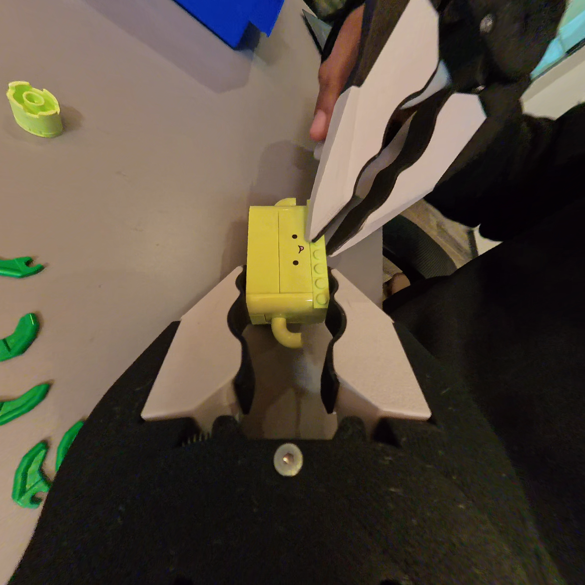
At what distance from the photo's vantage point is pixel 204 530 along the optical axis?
0.135ft

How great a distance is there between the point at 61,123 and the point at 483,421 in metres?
0.206

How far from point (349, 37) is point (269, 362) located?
17.3cm

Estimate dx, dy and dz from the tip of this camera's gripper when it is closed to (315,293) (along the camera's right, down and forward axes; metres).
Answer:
(0.011, 0.015, -0.034)

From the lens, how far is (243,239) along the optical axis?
16.2 cm

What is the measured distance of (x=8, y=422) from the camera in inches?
3.33

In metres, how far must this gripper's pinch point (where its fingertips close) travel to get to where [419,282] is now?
0.187

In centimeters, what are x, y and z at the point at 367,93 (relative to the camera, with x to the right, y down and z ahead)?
(3.1, -8.1, 10.0)

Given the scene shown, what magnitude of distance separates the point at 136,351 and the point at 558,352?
24.2cm

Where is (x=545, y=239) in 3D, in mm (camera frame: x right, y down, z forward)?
(207, -43, 200)

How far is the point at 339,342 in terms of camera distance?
0.274 feet

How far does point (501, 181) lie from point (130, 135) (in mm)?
338

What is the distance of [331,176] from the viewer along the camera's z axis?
111 mm

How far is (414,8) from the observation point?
3.72 inches

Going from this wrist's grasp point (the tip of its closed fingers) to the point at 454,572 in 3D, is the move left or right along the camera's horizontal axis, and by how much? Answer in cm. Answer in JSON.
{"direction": "right", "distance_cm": 2.5}

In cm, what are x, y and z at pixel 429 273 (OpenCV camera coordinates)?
(19.9, -2.7, 35.6)

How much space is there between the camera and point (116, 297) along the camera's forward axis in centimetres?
11.3

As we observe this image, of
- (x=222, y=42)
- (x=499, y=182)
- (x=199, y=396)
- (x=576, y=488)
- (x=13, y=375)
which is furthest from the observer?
(x=499, y=182)

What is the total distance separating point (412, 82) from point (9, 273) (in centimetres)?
17.8

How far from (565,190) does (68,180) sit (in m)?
0.395

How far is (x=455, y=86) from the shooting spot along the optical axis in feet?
0.396

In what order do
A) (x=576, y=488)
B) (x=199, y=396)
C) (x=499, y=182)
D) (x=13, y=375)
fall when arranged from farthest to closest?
(x=499, y=182) → (x=576, y=488) → (x=13, y=375) → (x=199, y=396)

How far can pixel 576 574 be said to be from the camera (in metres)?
0.108

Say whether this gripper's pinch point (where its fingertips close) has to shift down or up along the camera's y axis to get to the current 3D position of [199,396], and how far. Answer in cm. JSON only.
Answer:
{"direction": "down", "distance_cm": 4.2}

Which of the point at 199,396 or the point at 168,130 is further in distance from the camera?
the point at 168,130

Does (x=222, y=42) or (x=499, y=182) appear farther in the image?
(x=499, y=182)

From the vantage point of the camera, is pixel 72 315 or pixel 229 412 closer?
pixel 229 412
